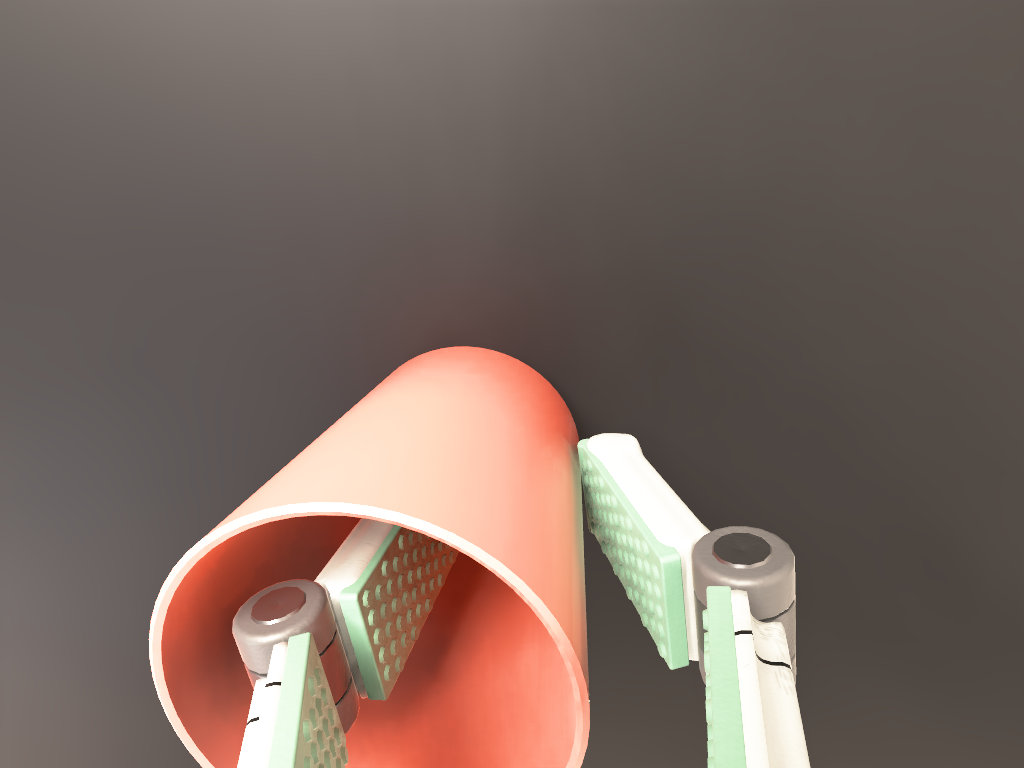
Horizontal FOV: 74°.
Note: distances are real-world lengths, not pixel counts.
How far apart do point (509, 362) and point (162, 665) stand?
0.318ft

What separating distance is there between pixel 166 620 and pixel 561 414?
3.72 inches

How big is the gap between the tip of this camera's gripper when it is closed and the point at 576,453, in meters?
0.021

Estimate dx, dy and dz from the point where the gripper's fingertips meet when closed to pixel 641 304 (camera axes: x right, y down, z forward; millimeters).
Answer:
(31, -49, 16)

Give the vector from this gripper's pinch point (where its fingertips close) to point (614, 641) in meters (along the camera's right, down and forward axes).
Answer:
(0.030, 0.050, 0.056)

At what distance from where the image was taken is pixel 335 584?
0.119m

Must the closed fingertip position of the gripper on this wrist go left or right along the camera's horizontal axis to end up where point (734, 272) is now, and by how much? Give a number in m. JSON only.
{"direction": "right", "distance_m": 0.053}

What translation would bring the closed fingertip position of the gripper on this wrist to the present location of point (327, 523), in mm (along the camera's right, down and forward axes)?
(-46, 4, 8)

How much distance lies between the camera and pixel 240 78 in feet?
0.524

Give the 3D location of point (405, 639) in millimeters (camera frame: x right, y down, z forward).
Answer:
(-21, 50, 132)

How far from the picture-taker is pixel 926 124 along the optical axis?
0.494 ft

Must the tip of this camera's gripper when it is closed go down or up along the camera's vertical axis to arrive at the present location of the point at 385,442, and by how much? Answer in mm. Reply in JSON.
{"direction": "up", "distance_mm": 20}

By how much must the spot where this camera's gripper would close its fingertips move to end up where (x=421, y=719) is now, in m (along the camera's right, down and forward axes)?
(-0.020, 0.040, -0.015)

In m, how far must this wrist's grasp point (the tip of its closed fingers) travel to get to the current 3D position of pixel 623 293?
0.060

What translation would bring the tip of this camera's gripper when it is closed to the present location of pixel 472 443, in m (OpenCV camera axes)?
(-0.008, -0.019, -0.035)

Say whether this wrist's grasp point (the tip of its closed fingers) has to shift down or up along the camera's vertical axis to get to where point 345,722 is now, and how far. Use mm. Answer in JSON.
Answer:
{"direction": "down", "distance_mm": 30}

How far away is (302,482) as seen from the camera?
10.2cm

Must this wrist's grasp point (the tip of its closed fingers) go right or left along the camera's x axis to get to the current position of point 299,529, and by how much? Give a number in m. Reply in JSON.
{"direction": "left", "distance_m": 0.049}

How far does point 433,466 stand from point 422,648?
0.070 m

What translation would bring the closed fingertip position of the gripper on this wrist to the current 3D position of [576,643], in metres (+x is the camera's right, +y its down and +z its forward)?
(0.008, 0.008, -0.056)
